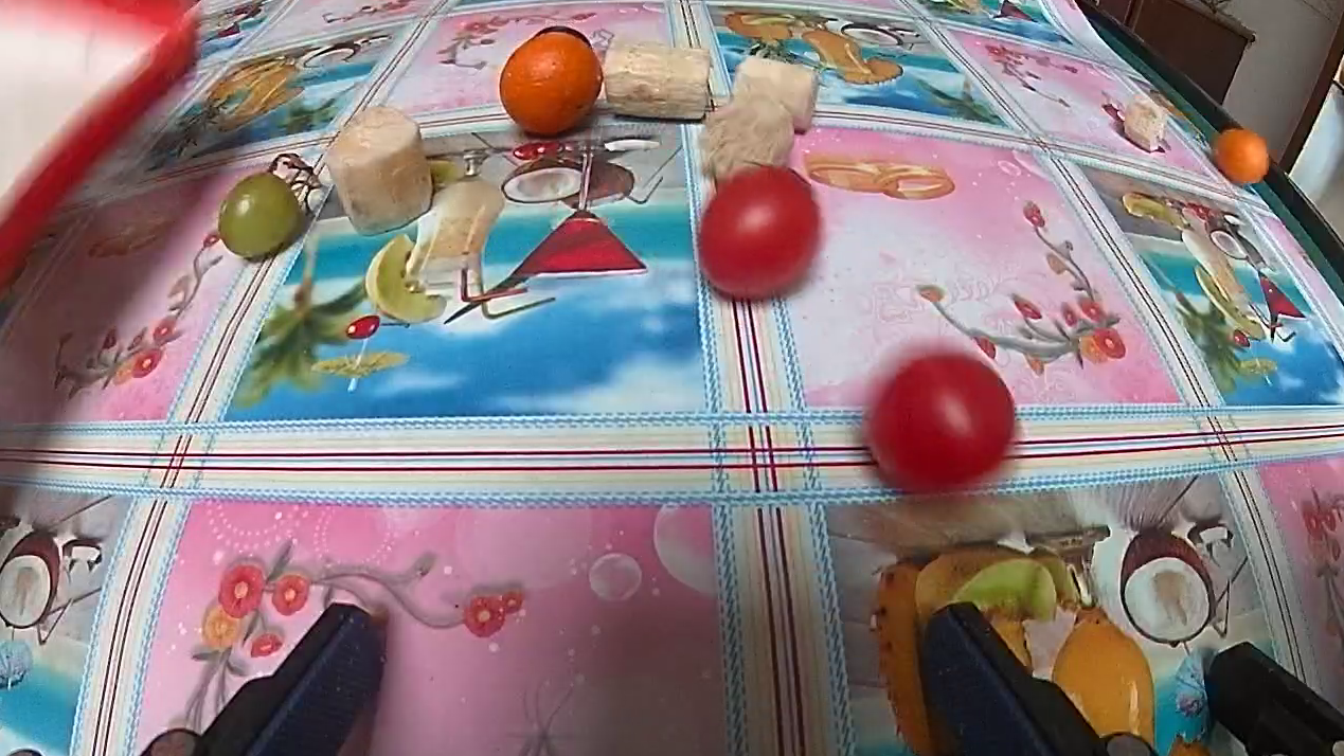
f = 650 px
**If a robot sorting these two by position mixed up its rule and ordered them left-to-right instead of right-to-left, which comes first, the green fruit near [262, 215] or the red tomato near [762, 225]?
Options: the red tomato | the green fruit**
the green fruit

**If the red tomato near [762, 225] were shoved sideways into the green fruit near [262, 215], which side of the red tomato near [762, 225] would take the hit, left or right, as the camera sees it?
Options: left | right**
left

